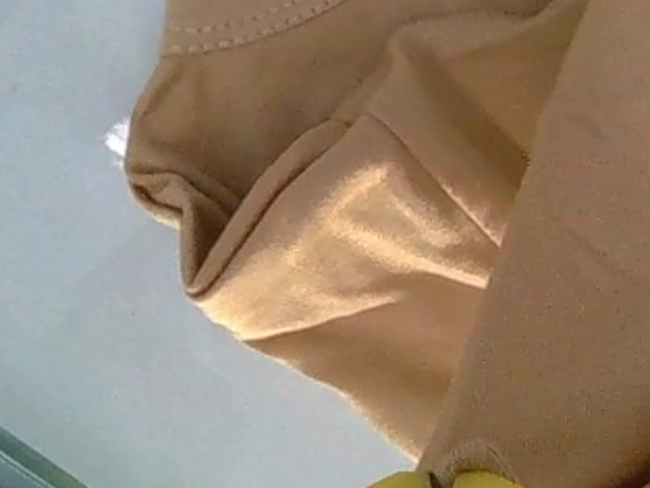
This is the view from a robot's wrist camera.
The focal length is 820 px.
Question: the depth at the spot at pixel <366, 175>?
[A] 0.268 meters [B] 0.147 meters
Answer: B

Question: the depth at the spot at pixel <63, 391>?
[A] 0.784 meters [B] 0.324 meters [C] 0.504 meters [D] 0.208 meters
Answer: D

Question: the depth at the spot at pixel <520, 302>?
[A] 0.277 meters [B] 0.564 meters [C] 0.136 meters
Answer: C

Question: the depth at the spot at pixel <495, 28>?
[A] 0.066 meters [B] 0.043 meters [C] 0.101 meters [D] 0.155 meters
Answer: D

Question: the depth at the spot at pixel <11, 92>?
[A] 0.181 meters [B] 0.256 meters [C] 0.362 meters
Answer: A

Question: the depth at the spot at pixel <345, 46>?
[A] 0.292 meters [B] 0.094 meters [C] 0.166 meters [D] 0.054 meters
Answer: C

